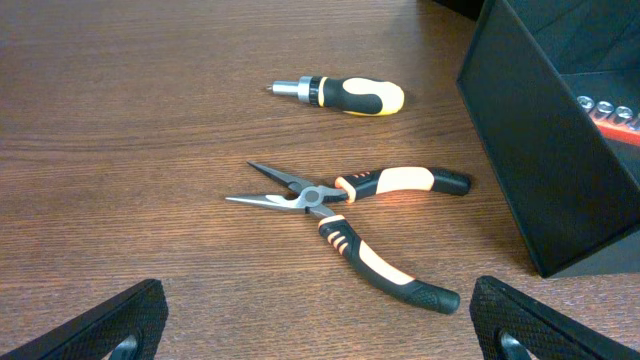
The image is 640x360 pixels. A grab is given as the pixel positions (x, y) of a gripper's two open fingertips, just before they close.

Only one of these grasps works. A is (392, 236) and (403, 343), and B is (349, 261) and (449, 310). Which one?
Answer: A

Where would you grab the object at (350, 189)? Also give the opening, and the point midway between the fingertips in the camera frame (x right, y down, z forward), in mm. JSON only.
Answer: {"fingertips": [[326, 176], [379, 219]], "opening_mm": 50, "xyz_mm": [21, 11, 228]}

